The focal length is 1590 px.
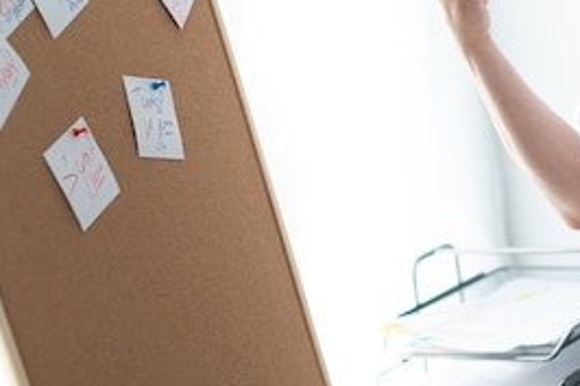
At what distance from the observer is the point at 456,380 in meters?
2.40

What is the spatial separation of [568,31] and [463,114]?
250 mm

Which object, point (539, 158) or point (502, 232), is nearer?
point (539, 158)

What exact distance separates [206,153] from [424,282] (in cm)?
92

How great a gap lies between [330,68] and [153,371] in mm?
905

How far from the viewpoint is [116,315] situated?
70.0 inches

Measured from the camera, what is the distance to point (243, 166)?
6.64 feet

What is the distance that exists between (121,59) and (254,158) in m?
0.27

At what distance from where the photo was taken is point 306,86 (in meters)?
2.54

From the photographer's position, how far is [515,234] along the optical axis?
3013mm

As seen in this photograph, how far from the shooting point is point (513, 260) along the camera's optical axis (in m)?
2.98

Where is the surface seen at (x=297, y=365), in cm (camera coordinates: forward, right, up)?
(204, 1, -22)

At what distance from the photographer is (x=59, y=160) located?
1732 mm

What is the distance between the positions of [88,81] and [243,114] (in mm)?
300

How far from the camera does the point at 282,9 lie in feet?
8.19

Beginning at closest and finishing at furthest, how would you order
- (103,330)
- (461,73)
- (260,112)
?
(103,330)
(260,112)
(461,73)

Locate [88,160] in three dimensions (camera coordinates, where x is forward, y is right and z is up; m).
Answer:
(1.77, -0.22, 0.04)

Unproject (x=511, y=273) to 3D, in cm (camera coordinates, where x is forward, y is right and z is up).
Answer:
(283, 39, -14)

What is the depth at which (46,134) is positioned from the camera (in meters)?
1.73

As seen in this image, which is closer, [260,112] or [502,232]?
[260,112]

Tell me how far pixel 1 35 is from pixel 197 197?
1.14ft

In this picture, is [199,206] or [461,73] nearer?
[199,206]

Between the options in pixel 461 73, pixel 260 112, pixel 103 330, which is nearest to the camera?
pixel 103 330
